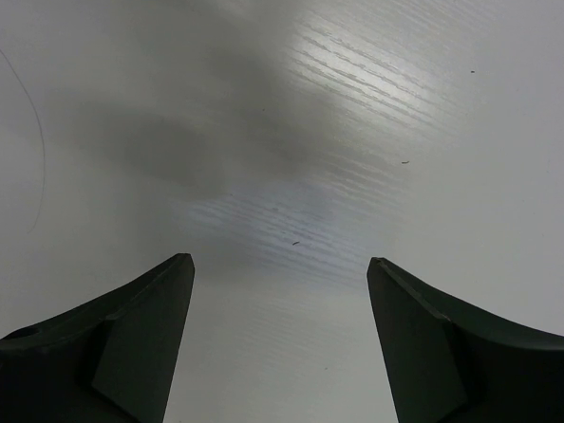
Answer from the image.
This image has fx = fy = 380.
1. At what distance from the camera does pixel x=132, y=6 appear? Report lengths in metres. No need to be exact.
0.15 metres
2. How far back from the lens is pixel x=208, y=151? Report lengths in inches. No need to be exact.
7 inches
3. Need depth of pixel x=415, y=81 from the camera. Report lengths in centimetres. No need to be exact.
16 centimetres
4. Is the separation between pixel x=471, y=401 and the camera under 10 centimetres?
yes
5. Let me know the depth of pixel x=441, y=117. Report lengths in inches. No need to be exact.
7 inches
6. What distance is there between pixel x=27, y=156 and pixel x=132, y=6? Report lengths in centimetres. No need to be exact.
8 centimetres
